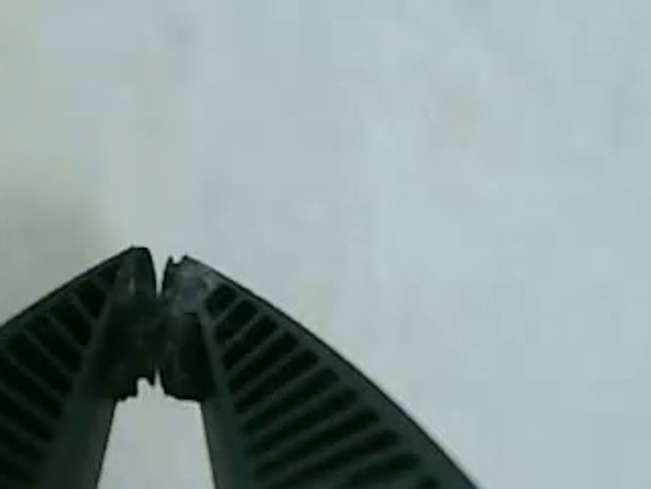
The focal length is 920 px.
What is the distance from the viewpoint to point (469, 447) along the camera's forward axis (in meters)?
0.164

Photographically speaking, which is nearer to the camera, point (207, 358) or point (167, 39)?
point (207, 358)

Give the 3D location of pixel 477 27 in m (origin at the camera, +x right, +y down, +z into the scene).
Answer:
(0.026, -0.037, 0.162)

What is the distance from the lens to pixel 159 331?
0.121 meters

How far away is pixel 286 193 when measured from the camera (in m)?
0.150

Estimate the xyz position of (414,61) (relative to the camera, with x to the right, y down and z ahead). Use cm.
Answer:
(1.5, -3.1, 15.8)

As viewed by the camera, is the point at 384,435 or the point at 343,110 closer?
the point at 384,435

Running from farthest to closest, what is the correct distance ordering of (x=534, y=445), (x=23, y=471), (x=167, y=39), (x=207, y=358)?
(x=534, y=445)
(x=167, y=39)
(x=207, y=358)
(x=23, y=471)

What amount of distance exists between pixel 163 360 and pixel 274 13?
0.199 feet

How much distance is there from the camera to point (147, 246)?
0.141 metres

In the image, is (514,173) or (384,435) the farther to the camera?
(514,173)

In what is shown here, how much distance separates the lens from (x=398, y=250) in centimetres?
15.8

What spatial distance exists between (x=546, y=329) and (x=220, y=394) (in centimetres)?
8.2

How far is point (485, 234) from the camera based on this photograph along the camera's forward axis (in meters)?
0.164

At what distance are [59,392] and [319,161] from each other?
0.064 m

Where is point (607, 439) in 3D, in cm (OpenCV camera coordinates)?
(4.8, 3.4, 17.5)

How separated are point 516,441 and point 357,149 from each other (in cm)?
5.7

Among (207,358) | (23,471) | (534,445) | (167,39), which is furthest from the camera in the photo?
(534,445)

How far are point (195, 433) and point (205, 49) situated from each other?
0.198 ft

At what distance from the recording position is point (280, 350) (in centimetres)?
11.2

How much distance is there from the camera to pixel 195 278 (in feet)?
0.406

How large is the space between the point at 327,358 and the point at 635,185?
89mm

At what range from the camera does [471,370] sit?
164 millimetres
